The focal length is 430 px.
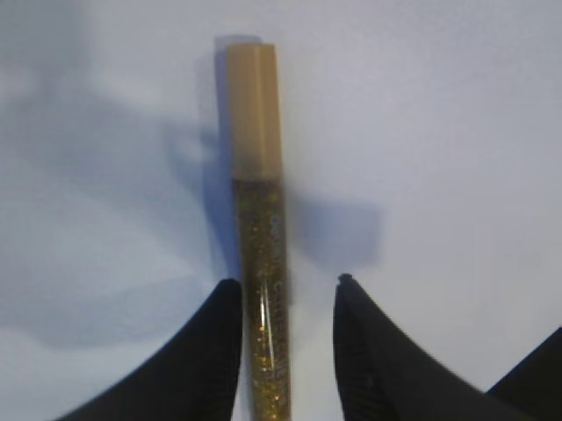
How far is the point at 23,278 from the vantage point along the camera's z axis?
12.4cm

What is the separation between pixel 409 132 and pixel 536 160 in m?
0.042

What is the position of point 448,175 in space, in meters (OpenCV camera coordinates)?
(0.050, -0.006, 0.130)

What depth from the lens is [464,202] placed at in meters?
0.135

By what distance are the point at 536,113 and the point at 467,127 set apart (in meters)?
0.021

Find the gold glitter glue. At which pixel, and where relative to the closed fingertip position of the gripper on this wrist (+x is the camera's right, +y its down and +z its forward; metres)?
(261, 263), offset (-0.008, -0.013, -0.001)

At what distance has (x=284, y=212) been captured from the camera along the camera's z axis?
121mm

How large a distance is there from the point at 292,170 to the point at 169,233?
0.131ft

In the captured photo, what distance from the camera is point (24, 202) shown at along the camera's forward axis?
0.116m

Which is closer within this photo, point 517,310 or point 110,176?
point 110,176

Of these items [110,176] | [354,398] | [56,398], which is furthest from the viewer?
[56,398]

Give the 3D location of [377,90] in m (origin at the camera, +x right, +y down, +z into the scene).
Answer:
(0.026, -0.029, 0.118)

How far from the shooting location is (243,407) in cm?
15.3

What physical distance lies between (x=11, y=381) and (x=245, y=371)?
7.3cm

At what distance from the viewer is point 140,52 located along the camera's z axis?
0.106 m

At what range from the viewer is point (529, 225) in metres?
0.141

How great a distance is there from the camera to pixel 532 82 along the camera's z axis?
0.403 ft

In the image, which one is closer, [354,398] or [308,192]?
[354,398]
